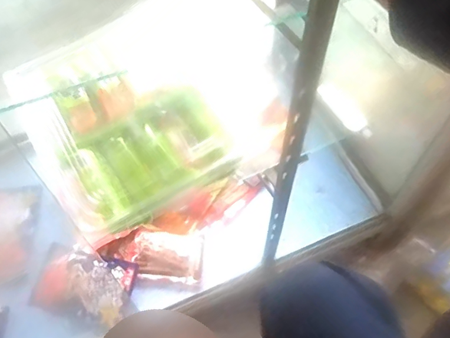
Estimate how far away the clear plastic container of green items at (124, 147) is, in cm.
60.4
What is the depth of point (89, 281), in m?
0.803
